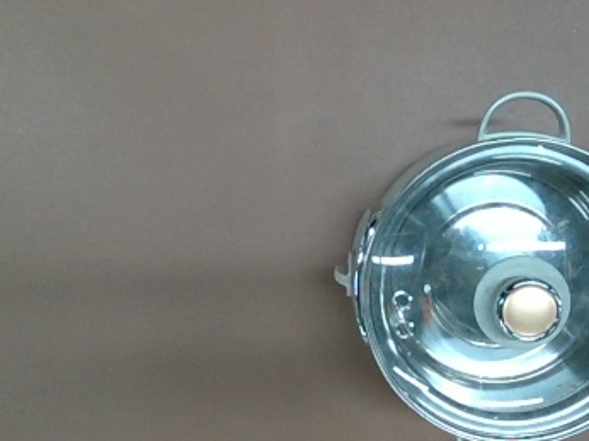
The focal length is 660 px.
Operator: Estimate the camera's range to pixel (68, 106). (Unit: centimeters) Number only.
Robot: 66.8
Operator: Which has the larger distance to the camera, pixel (370, 118) or the steel pot at (518, 293)?
Robot: pixel (370, 118)
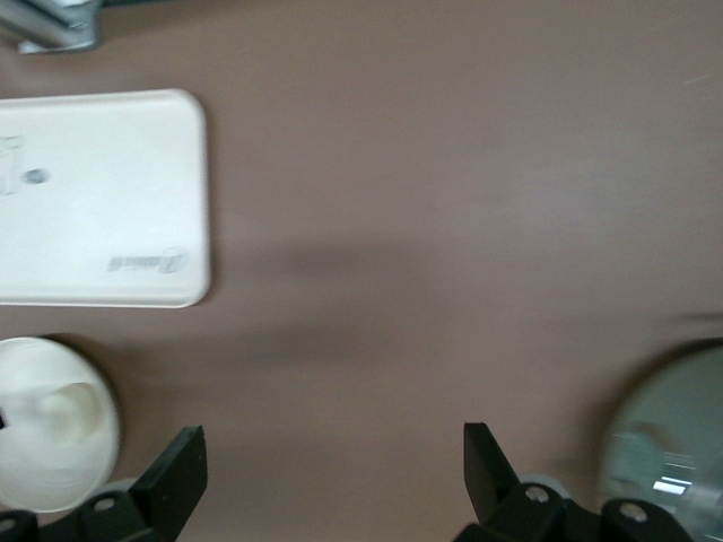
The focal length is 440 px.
Operator: Estimate the camera's range to the pot at (665, 446). (Unit: centimeters) Number only.
Robot: 33.5
Operator: Which has the larger distance to the camera, pixel (27, 384) or pixel (529, 328)?
Robot: pixel (27, 384)
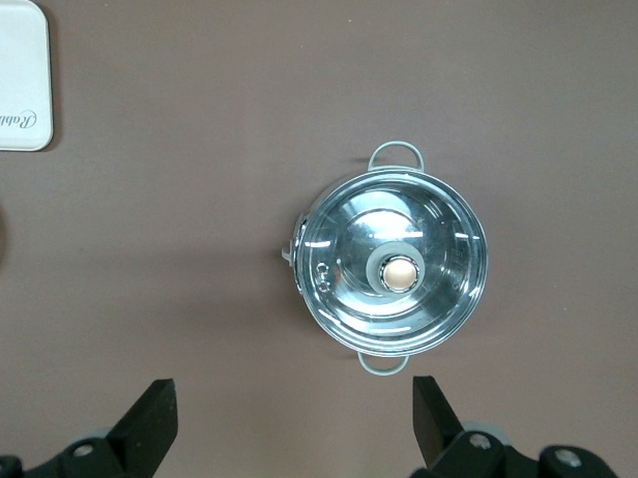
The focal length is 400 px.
Operator: Estimate the camera's range to the pot at (397, 260). (Unit: centimeters) Number only.
Robot: 46.1
Operator: Which has the larger distance to the camera, pixel (160, 391) or the tray at (13, 76)?
Robot: tray at (13, 76)
